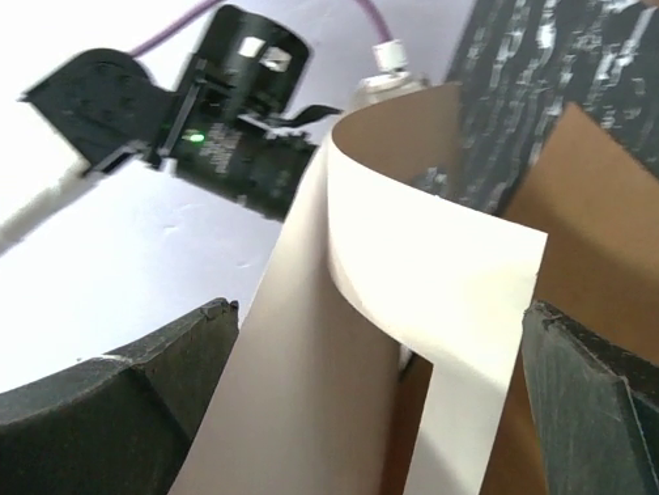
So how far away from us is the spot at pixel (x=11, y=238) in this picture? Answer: around 37 centimetres
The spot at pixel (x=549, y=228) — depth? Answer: around 30 centimetres
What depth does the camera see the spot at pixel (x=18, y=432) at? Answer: around 7 centimetres
